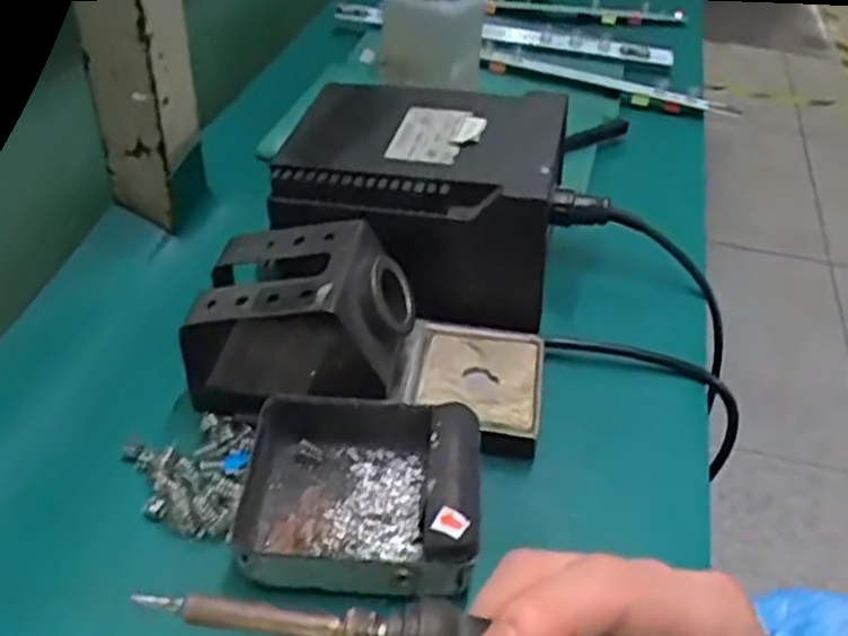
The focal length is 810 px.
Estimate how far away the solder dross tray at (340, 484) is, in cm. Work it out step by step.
Endpoints: (237, 504), (480, 504)
Physical size ≈ 9.9 cm
Size in the image = 480 - 237 = 243 px
Depth = focal length * physical size / size in the image = 810 * 9.9 / 243 = 33.0 cm
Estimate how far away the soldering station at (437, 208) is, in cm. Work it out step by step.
Endpoints: (270, 181), (561, 179)
Physical size ≈ 15.5 cm
Size in the image = sqrt((561 - 270)^2 + (181 - 179)^2) = 291 px
Depth = focal length * physical size / size in the image = 810 * 15.5 / 291 = 43.1 cm
